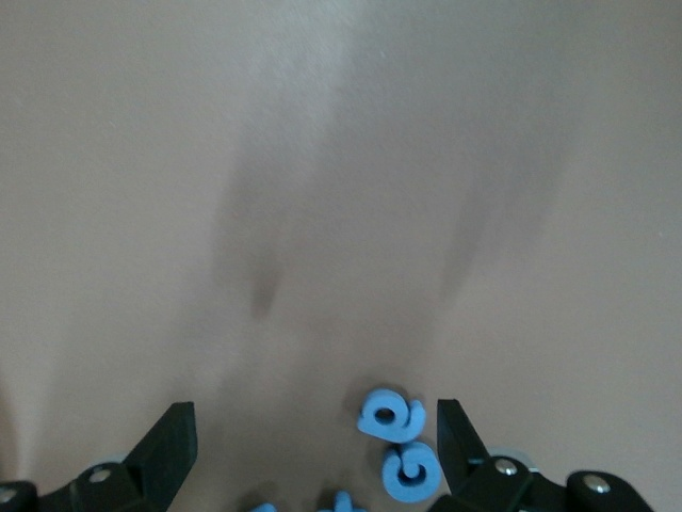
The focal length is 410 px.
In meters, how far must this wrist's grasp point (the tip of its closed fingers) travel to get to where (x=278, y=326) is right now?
0.057

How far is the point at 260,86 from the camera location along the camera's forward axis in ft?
0.630

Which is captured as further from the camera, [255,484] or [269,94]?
[255,484]

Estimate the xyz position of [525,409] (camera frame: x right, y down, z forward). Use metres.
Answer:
(0.101, 0.084, 0.227)

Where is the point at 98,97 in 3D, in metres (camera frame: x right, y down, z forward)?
(-0.113, -0.074, 0.188)

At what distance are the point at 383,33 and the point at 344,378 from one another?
17.1 cm

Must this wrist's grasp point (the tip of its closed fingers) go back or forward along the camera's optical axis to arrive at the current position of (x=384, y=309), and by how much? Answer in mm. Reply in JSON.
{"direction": "forward", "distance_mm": 49}

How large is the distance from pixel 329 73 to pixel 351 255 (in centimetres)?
8.7

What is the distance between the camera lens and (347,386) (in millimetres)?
218

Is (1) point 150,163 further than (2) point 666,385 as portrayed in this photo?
No

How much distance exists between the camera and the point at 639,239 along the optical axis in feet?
0.708

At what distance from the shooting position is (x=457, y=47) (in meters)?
0.195

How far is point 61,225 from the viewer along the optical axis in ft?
0.640

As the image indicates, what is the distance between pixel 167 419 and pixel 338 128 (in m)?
0.142

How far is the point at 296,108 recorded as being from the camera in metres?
0.195

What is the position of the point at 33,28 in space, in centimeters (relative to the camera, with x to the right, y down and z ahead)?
(-13.7, -10.2, 18.2)

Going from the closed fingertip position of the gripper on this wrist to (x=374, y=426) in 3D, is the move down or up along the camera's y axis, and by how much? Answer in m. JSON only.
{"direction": "down", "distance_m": 0.028}

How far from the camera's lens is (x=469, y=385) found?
22.2 cm

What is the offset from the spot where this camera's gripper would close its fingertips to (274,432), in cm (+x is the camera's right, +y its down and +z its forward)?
(-2.6, 3.3, 5.5)

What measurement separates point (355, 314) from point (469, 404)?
8.2 centimetres

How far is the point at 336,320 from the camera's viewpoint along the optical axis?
21.2cm

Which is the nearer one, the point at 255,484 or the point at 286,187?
the point at 286,187

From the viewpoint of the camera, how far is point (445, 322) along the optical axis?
0.708 ft

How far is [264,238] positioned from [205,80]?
7.8 cm

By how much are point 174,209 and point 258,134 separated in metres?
0.054
